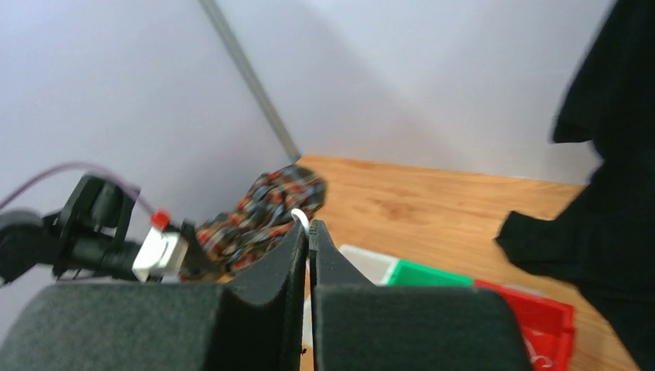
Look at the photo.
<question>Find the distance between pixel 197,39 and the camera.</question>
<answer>about 83.7 cm</answer>
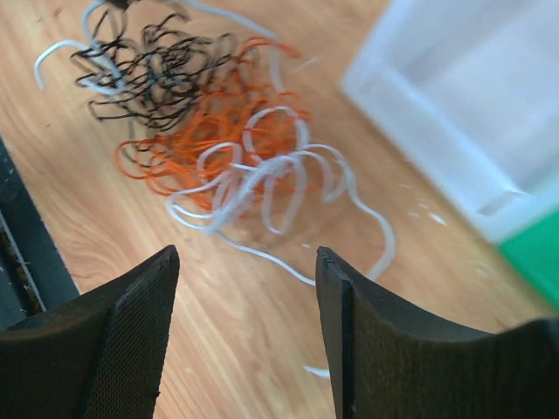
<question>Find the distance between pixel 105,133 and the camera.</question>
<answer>about 26.3 cm</answer>
